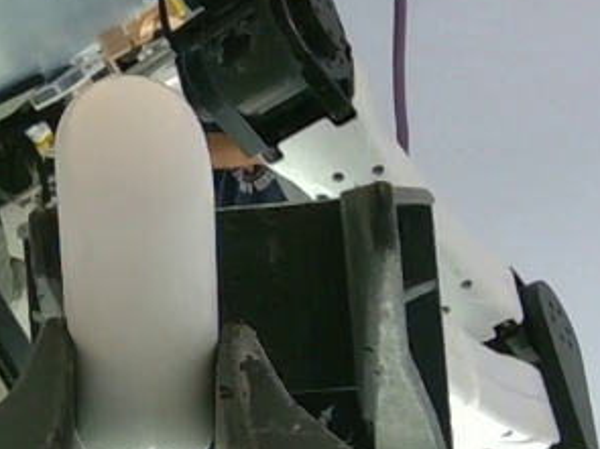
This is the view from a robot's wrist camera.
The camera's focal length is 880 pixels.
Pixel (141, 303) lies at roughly 128 millimeters from the camera.
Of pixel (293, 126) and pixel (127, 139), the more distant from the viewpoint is pixel (293, 126).
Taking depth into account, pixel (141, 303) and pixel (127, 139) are 24 millimeters apart.
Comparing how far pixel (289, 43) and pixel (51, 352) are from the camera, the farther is pixel (289, 43).
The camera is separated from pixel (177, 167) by 129 millimeters.
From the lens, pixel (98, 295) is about 127 millimeters away.
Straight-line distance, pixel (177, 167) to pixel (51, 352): 33 millimeters.
